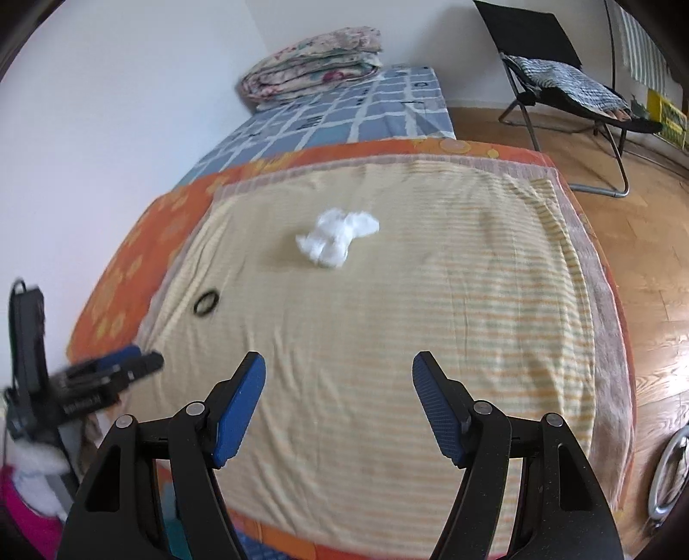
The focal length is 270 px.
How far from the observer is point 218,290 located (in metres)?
0.327

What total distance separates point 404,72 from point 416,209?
1303 millimetres

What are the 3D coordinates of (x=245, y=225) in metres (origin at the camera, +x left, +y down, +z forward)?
(0.148, -0.096, 0.396)

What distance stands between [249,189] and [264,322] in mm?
305

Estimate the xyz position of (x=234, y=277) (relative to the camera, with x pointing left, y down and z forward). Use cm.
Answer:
(13.9, -1.2, 33.3)

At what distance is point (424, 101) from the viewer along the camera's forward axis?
0.642 meters

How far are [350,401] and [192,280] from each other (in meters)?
0.293

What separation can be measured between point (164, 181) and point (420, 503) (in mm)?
1158

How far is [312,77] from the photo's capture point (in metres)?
1.002

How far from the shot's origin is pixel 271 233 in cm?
36.3

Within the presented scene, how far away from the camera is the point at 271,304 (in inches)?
11.38

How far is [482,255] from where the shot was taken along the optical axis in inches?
9.92

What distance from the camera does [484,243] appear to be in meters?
0.259

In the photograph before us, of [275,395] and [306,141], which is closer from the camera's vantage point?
[275,395]

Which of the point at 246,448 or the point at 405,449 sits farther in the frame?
the point at 246,448

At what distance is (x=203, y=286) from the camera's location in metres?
0.342

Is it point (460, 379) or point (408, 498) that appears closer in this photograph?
point (408, 498)
